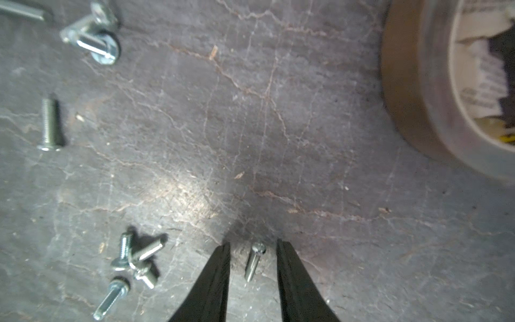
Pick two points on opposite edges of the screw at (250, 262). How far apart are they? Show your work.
Actual size ≈ 2.2 cm
Edges: (244, 276), (261, 242)
Size in pixels = √((261 - 244)² + (276 - 242)²) = 38 px
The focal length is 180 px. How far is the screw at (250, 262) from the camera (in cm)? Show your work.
Distance from the camera = focal length · actual size / size in pixels = 180 · 2.2 / 38 = 10.4 cm
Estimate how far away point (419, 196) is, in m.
0.092
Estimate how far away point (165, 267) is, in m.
0.102
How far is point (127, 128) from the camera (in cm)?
8.7
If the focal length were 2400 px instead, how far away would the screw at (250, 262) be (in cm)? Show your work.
Distance from the camera = focal length · actual size / size in pixels = 2400 · 2.2 / 38 = 138.9 cm
